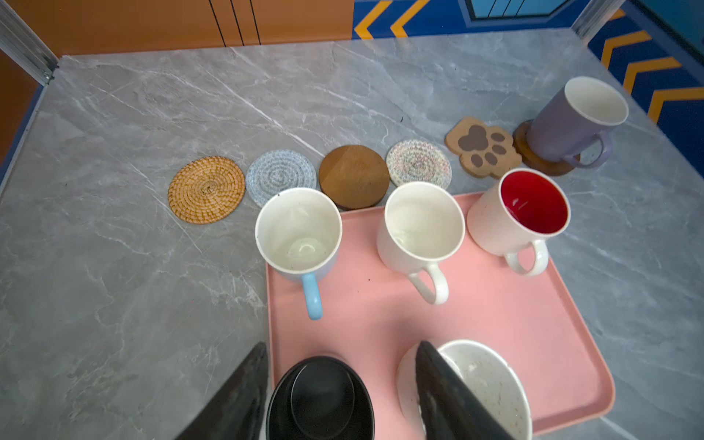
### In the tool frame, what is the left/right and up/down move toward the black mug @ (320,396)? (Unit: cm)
Left 2.3 centimetres, down 19.1 centimetres

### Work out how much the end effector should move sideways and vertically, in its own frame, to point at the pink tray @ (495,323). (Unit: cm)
Right 19.4 centimetres, down 16.4 centimetres

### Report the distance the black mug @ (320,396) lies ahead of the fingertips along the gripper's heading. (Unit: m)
0.093 metres

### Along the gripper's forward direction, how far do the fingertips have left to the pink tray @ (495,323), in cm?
15.6 centimetres

